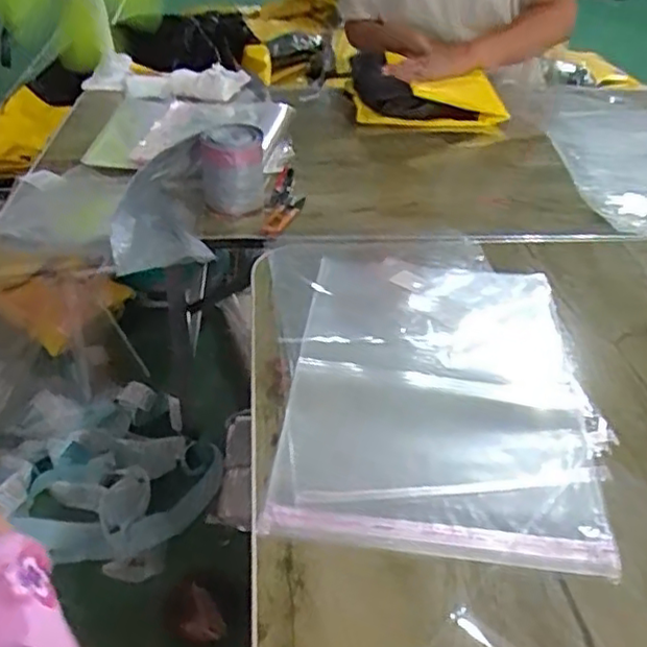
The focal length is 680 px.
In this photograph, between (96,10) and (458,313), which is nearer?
(458,313)

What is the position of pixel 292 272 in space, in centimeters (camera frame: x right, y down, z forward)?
(-3.5, -5.8, 78.0)

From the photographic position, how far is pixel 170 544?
1.017m

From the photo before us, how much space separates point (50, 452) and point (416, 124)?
80.6 cm

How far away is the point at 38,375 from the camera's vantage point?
1.304 metres

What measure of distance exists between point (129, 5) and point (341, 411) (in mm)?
1396

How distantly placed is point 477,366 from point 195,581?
552 millimetres

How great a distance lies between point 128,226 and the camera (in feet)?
2.682

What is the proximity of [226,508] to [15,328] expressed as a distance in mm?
656

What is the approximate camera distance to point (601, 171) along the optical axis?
104.9cm

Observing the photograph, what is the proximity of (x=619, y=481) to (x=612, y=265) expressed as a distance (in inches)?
13.92

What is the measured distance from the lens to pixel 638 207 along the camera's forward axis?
3.159 ft

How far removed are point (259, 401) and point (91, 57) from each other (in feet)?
2.959

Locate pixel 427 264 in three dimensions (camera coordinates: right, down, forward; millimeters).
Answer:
(123, -70, 806)

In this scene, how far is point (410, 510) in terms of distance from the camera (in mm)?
527

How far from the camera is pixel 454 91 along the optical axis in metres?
1.117

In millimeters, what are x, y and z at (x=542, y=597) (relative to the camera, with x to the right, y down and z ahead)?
(153, 191, 474)

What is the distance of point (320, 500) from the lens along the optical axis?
1.735 feet

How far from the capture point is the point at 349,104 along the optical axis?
3.777ft

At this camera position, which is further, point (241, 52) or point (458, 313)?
point (241, 52)

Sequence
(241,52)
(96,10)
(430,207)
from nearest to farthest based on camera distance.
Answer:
(430,207), (96,10), (241,52)

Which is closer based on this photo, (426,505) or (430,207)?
(426,505)

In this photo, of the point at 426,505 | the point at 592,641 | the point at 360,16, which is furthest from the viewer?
the point at 360,16
